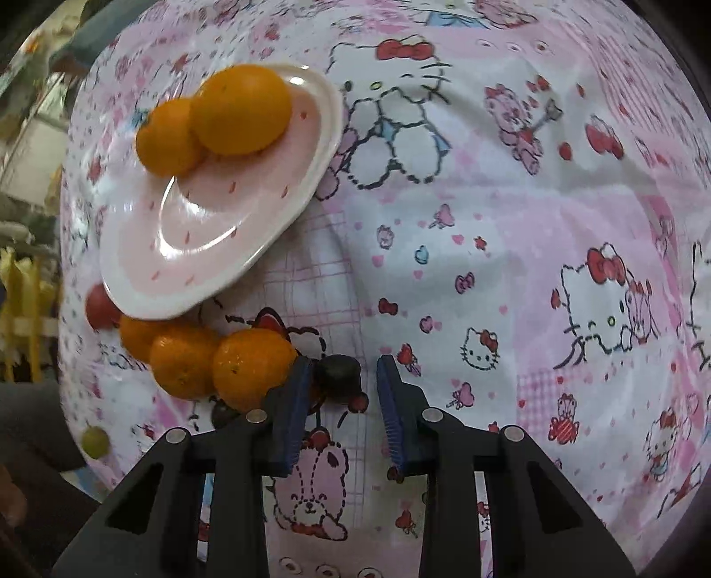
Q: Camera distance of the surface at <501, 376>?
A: The depth is 0.092 metres.
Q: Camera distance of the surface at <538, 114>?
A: The depth is 0.098 metres.
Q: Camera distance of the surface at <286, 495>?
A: The depth is 0.109 metres.
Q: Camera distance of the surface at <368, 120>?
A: The depth is 0.126 metres.
